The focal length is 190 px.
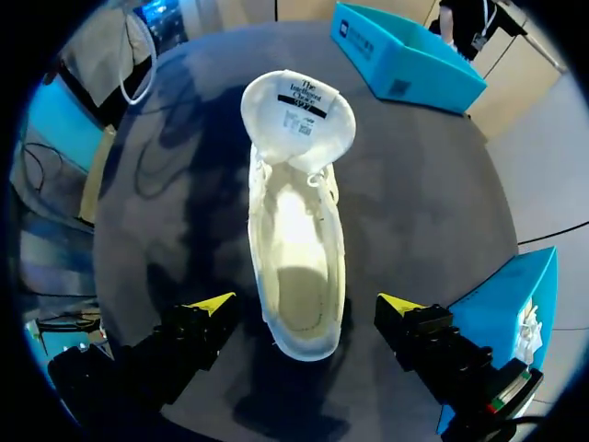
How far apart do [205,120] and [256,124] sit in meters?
0.251

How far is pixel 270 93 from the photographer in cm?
10.1

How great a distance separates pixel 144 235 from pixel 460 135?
681mm

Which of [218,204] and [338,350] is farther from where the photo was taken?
[218,204]

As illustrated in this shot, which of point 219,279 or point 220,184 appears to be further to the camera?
point 220,184

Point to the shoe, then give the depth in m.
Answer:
(294, 231), 0.233 m

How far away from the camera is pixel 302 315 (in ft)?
0.721

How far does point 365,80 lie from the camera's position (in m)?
0.325

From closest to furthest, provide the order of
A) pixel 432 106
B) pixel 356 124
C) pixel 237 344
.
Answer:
1. pixel 237 344
2. pixel 356 124
3. pixel 432 106

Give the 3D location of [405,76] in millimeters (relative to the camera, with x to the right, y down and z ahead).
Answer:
(184, -282, 249)

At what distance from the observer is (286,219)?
0.767ft

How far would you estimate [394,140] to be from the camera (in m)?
0.292

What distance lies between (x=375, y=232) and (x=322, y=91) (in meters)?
0.199

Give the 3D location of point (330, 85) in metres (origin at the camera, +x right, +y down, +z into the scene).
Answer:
(0.047, -0.286, 0.315)

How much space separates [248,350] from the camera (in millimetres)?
208

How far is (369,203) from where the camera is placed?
261 mm

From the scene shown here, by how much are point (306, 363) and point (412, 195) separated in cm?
28.8

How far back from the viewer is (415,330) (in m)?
0.061
